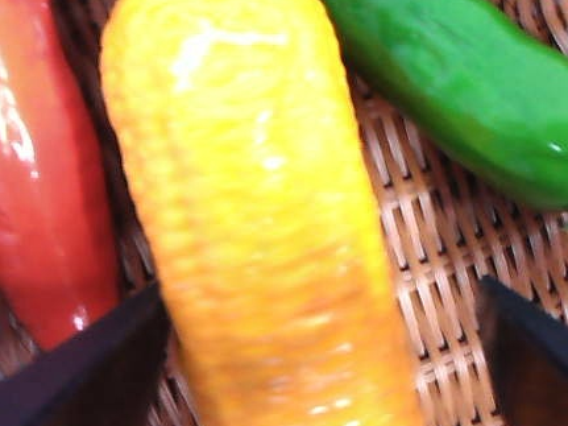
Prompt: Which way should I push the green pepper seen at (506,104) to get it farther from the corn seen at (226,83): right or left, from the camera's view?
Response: right

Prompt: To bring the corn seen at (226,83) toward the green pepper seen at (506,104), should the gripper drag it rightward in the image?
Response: yes

